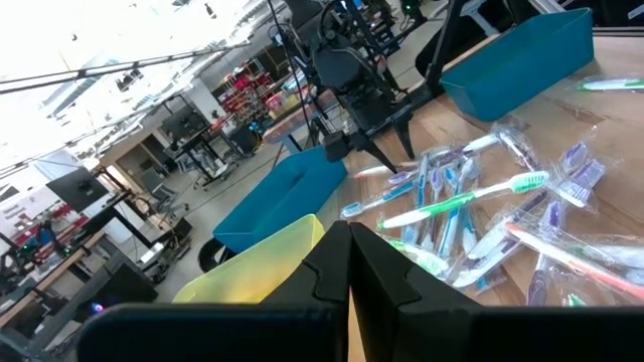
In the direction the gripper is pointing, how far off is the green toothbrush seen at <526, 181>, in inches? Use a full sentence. The along-axis distance from the fingertips to the green toothbrush seen at <526, 181> works out to 7.2 in.
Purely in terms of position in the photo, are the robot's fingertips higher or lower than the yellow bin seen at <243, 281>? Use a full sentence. The robot's fingertips are higher in the photo.
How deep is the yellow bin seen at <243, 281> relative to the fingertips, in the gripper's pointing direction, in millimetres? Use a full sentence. Measured along the approach axis, the fingertips are short of the yellow bin seen at <243, 281> by 323 mm.
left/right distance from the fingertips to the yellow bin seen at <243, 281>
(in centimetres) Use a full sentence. Centering the tool tip on the yellow bin seen at <243, 281> calls for a sideways translation of 13.6 cm left.
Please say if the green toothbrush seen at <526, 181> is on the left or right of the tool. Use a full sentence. To grasp the green toothbrush seen at <526, 181>, the jaws have to slide right.
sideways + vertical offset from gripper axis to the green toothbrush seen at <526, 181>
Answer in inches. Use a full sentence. Aligning the claw with the green toothbrush seen at <526, 181> in the tool frame takes 6.9 in right and 1.7 in down.
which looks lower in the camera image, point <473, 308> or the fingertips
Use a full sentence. In the camera image, point <473, 308> appears lower than the fingertips.
